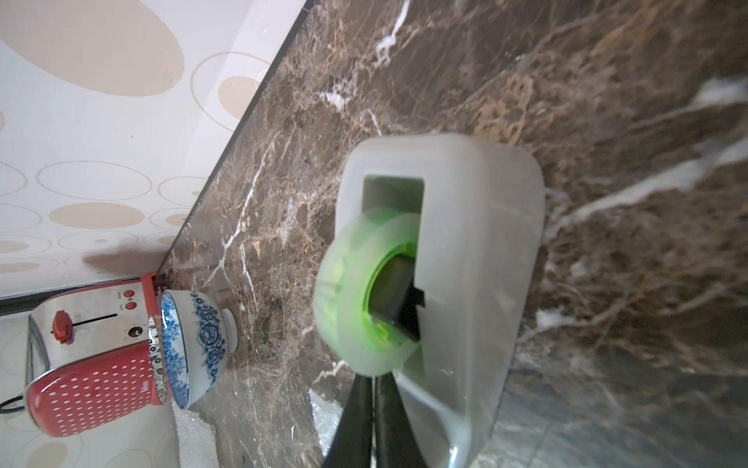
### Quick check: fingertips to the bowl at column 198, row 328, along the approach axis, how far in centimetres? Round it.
The approach-axis offset between the TCP and the bowl is 12 cm.

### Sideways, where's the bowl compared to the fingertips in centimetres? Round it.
The side offset from the fingertips to the bowl works out to 17 cm to the left.

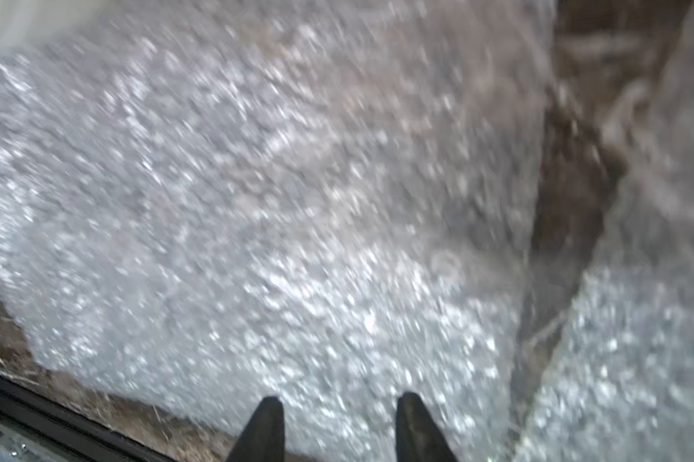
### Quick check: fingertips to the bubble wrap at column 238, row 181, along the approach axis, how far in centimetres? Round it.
The approach-axis offset between the TCP and the bubble wrap at column 238, row 181 is 8 cm.

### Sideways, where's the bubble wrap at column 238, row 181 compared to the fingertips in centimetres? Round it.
The side offset from the fingertips to the bubble wrap at column 238, row 181 works out to 5 cm to the left.

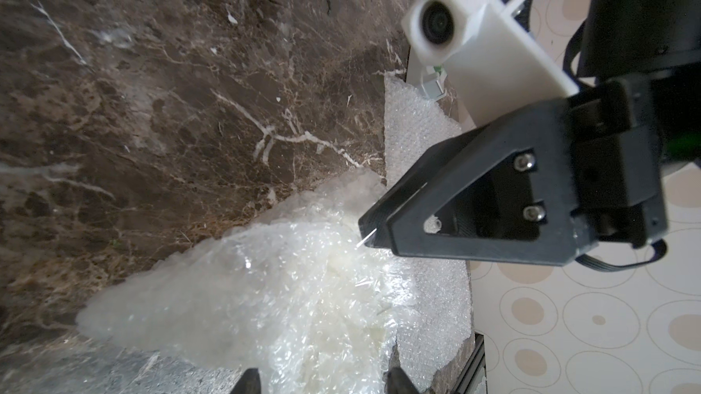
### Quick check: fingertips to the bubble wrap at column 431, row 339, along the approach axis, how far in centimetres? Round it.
The approach-axis offset between the TCP and the bubble wrap at column 431, row 339 is 23 cm.

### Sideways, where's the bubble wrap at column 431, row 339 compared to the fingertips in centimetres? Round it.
The side offset from the fingertips to the bubble wrap at column 431, row 339 works out to 17 cm to the right.

